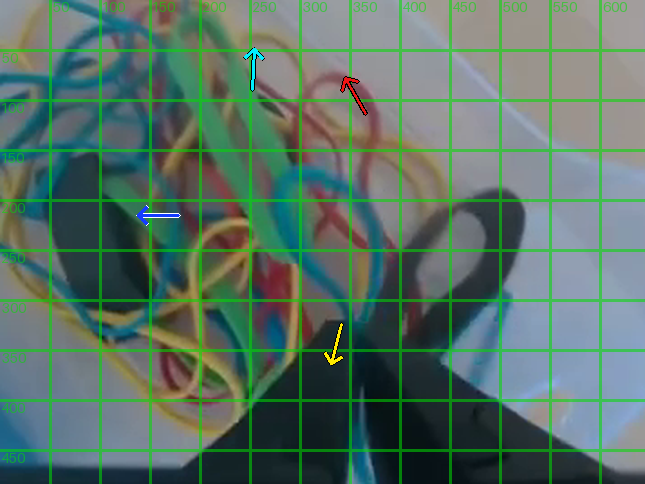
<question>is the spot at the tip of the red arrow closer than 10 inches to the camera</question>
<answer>yes</answer>
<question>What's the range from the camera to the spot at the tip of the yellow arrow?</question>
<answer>The spot at the tip of the yellow arrow sits 3.3 inches from the camera.</answer>
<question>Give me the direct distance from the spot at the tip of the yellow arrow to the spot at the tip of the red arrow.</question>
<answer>Taking depth into account, the spot at the tip of the yellow arrow and the spot at the tip of the red arrow are 5.1 inches apart.</answer>
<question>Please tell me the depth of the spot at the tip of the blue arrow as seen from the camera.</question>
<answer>The camera sees the spot at the tip of the blue arrow at a depth of 6.6 inches.</answer>
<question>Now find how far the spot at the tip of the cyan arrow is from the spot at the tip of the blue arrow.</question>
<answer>The spot at the tip of the blue arrow and the spot at the tip of the cyan arrow sit about 2.7 inches from each other.</answer>
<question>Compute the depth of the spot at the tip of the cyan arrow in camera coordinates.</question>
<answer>The distance between the lens and the spot at the tip of the cyan arrow is 7.6 inches.</answer>
